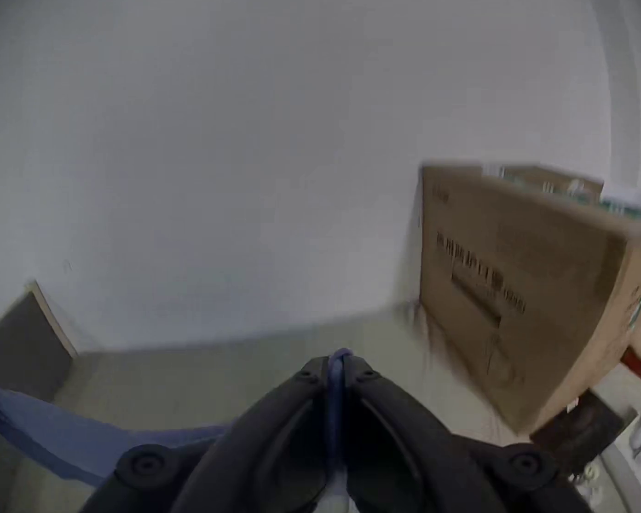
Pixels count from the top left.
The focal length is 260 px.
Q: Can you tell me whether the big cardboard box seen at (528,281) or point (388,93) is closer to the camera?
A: The big cardboard box seen at (528,281).
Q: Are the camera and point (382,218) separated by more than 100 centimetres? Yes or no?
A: No.
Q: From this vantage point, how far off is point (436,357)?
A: Roughly 64.8 centimetres.
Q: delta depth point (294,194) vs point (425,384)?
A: Roughly 11.3 centimetres.
